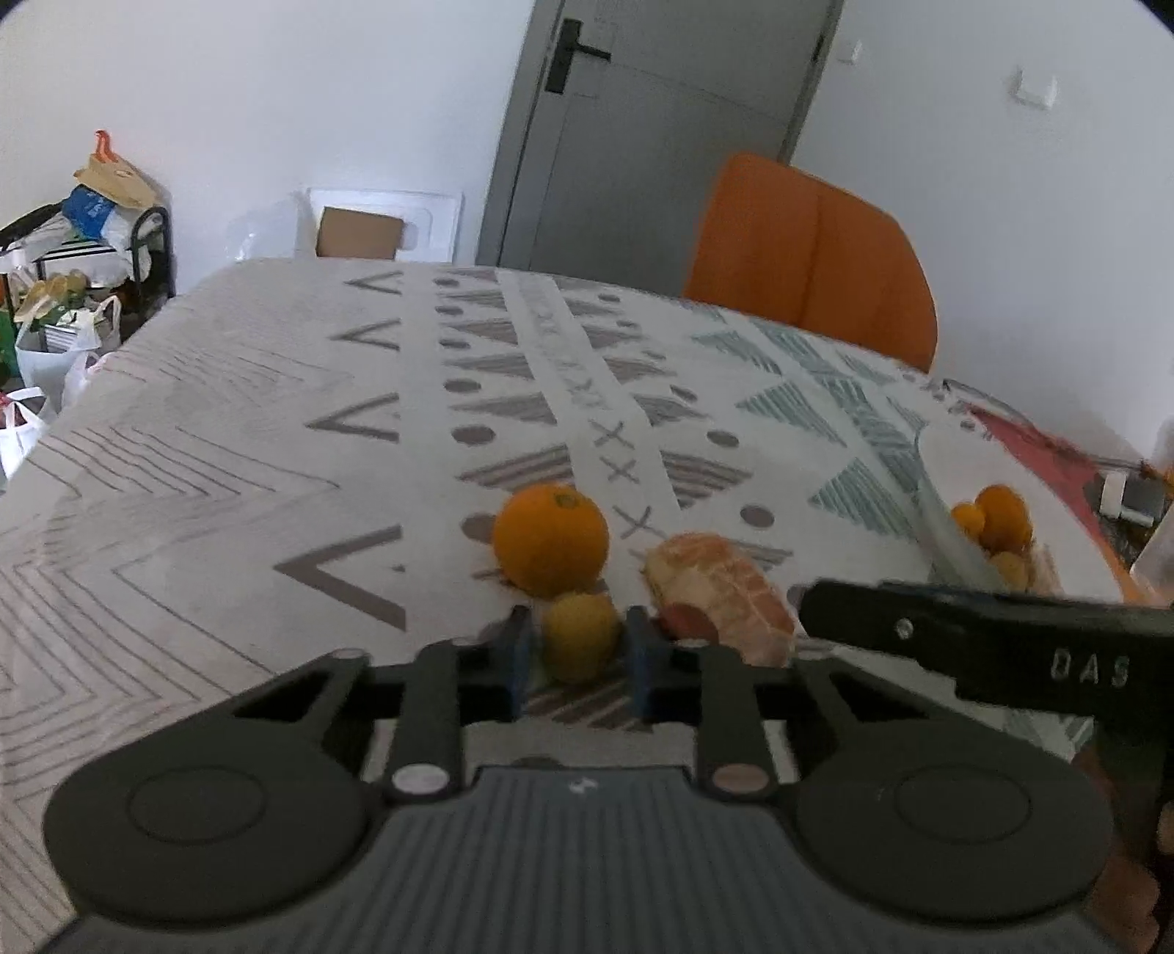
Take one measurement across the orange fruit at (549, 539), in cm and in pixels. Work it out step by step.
Real size ~ 3.7 cm
Edge pixels: (494, 553), (606, 525)
Size in the image = sqrt((606 - 494)**2 + (553 - 525)**2) = 115 px
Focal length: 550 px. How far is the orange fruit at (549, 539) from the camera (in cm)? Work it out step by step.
Distance from the camera = focal length * real size / size in the image = 550 * 3.7 / 115 = 17.7 cm
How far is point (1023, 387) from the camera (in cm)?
77.1
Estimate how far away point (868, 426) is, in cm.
35.5
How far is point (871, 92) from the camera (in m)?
1.043
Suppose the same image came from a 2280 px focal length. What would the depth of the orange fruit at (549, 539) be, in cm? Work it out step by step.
Distance from the camera = focal length * real size / size in the image = 2280 * 3.7 / 115 = 73.4 cm
